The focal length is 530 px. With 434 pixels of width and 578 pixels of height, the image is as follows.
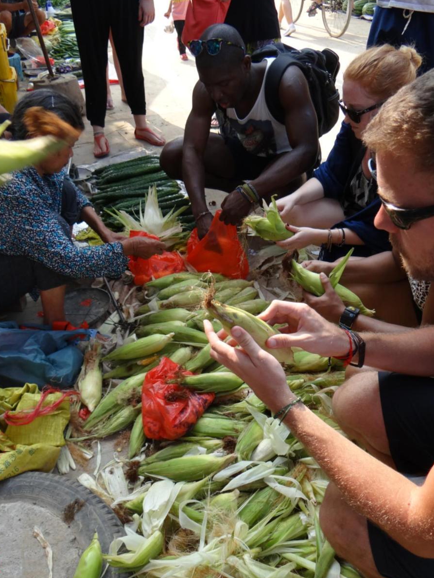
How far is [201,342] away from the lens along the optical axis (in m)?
3.19

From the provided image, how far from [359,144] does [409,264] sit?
190 cm

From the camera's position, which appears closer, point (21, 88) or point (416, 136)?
point (416, 136)

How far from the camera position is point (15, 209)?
2.96 metres

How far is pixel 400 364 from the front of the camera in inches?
81.8

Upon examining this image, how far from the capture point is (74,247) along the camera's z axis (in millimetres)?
3190

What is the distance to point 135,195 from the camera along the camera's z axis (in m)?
4.76

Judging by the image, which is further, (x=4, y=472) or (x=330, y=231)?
(x=330, y=231)

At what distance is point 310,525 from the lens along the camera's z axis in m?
2.25

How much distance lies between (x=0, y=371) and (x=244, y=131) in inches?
97.1

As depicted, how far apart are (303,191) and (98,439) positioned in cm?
211

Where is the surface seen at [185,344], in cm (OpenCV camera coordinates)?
(-19, 34, 322)

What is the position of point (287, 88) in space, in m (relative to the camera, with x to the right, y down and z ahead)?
(0.49, -1.39, 3.70)

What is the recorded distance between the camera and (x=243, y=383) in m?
2.90

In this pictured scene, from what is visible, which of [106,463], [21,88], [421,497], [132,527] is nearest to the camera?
[421,497]

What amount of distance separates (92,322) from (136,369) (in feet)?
2.00

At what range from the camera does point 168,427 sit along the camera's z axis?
8.55 ft

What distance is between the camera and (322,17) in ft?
36.5

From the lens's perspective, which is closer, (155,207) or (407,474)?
(407,474)

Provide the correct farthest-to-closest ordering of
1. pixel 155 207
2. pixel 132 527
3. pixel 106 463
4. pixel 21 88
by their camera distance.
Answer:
pixel 21 88 > pixel 155 207 > pixel 106 463 > pixel 132 527

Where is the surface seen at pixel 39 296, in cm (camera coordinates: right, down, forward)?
(-124, 5, 372)

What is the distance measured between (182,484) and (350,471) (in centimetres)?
107

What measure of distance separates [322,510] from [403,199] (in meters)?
1.20
